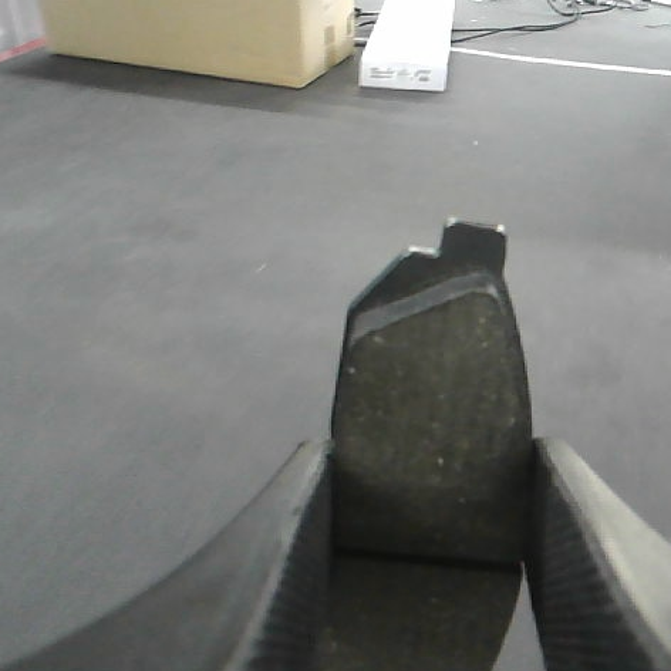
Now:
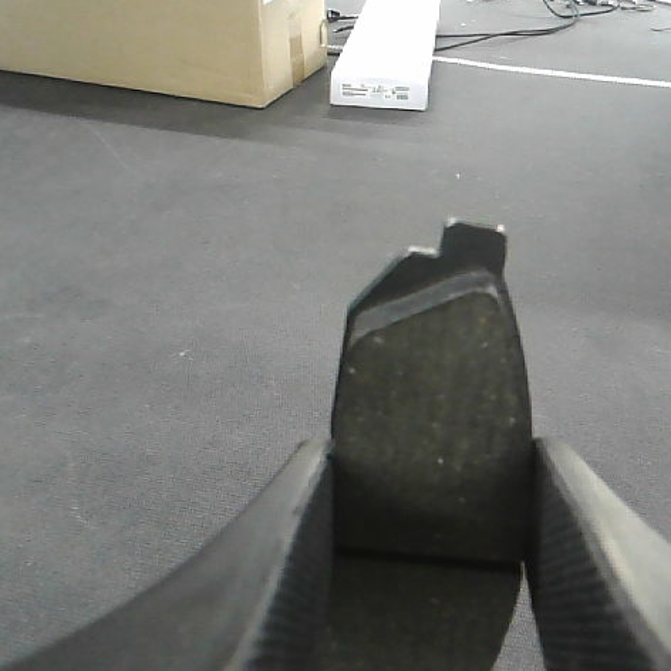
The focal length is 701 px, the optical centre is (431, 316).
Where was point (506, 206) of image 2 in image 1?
[518, 166]
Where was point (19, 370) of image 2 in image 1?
[134, 276]
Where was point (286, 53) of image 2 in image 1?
[321, 41]
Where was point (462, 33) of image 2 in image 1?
[475, 28]
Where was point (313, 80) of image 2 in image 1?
[343, 65]
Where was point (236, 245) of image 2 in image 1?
[293, 192]
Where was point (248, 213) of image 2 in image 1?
[299, 170]
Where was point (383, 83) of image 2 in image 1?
[407, 66]
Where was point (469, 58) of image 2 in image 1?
[482, 49]
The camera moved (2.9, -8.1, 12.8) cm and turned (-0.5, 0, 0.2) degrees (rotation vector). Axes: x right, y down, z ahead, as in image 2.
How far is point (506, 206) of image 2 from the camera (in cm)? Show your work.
Match in image 1: (518, 166)
Lens distortion: small
Corrected for the turn = (518, 166) rotated by (0.5, 0, -0.2) degrees = (518, 159)
Shift in y = 159 - 206 = -47 px
Pixels from centre = 159 - 316 = -157 px
Depth = (focal length * move down - pixels from centre * move ahead) / shift = (701 * (-8.1) - (-157) * 12.8) / (-47) = (-5678.1 - (-2009.6)) / (-47) = -3668.5 / (-47) = 78.1 cm
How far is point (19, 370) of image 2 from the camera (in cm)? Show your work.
Match in image 1: (134, 276)
Lens distortion: small
Corrected for the turn = (134, 276) rotated by (0.5, 0, -0.2) degrees = (134, 271)
Shift in x = 134 - 19 = 115 px
Pixels from centre = 134 - 431 = -297 px
Depth = (focal length * move right - pixels from centre * move ahead) / shift = (701 * 2.9 - (-297) * 12.8) / 115 = (2032.9 - (-3801.6)) / 115 = 5834.5 / 115 = 50.7 cm
